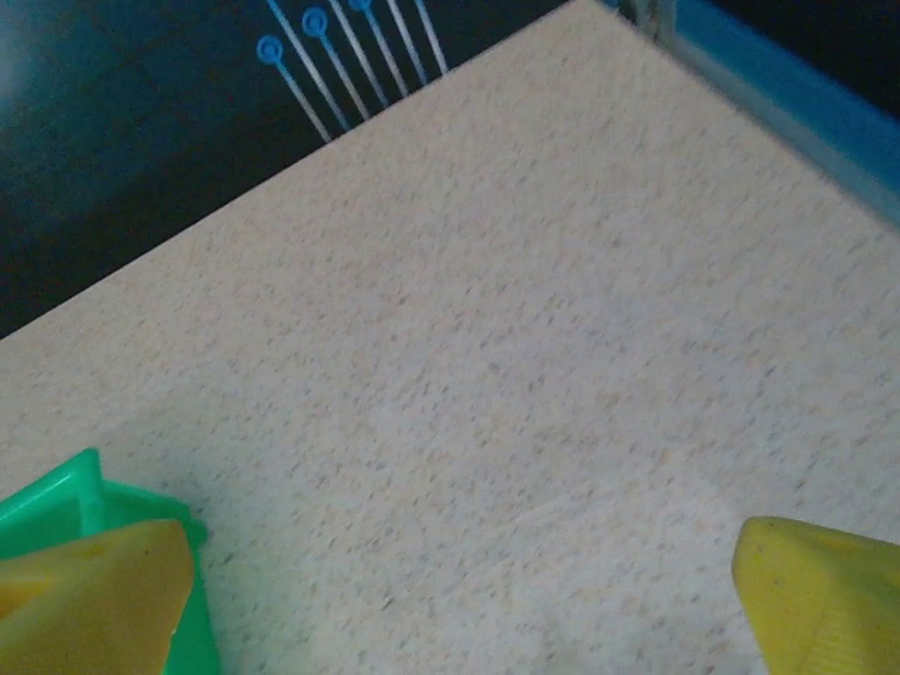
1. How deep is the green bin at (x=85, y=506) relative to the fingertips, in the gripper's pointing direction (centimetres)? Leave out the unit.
12.7
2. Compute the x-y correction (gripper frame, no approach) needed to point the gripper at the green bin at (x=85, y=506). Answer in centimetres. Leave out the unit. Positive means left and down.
+17.5, +11.1
